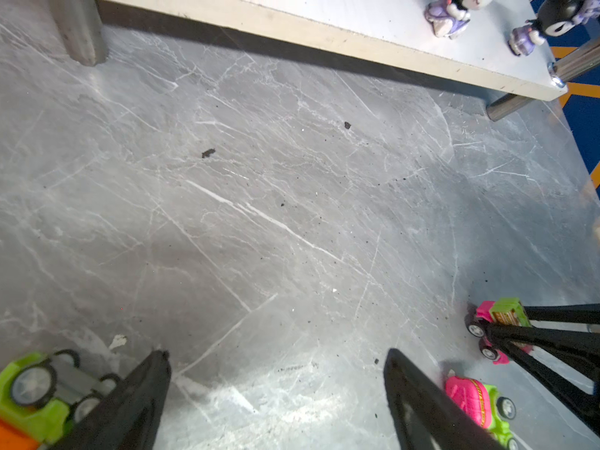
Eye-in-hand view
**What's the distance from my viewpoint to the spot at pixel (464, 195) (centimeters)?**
29.7 cm

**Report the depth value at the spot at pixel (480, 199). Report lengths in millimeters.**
309 mm

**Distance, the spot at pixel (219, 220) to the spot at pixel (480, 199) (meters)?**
0.298 m

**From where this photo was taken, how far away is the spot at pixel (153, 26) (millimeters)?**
167 mm

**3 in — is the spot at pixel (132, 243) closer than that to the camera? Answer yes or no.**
No

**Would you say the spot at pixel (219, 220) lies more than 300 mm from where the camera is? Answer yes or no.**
No

